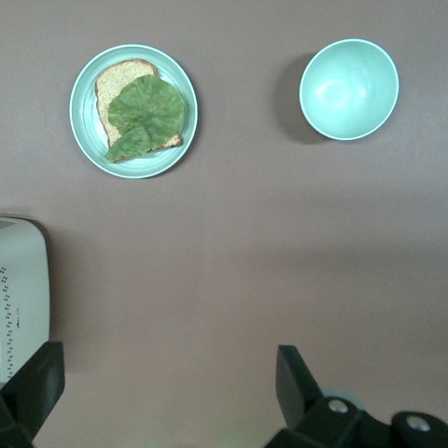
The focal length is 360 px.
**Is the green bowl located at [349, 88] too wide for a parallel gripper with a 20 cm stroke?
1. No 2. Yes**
1

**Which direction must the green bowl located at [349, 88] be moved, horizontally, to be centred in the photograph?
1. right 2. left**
2

